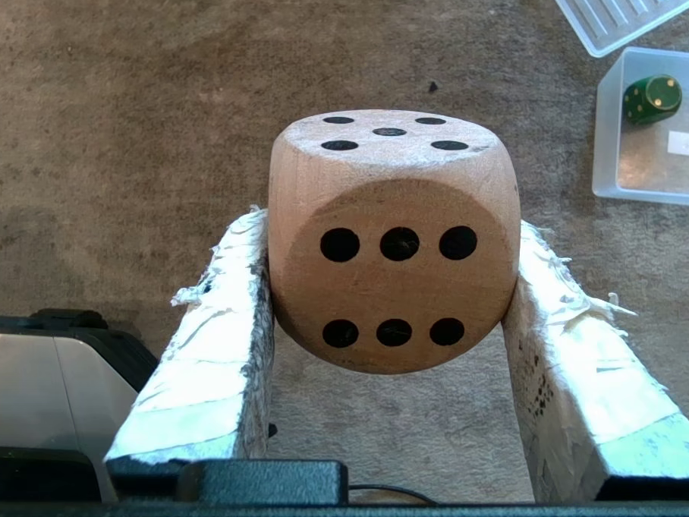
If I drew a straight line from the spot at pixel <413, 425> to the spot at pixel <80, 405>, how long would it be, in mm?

~405 mm.

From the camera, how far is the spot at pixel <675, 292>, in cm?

~65.4 cm.

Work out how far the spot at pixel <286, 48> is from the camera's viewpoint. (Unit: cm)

~67.6 cm.

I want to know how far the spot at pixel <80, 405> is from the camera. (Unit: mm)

~399 mm.

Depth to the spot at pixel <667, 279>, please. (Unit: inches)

~25.8 in.

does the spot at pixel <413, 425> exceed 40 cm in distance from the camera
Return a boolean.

True

